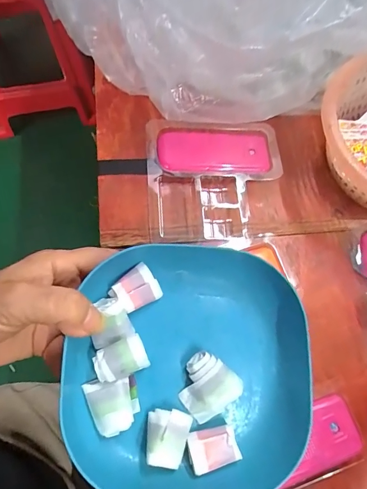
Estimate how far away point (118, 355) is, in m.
0.215
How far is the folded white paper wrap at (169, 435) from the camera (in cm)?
21.7
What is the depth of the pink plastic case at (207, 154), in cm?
34.0
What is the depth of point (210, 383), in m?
0.221
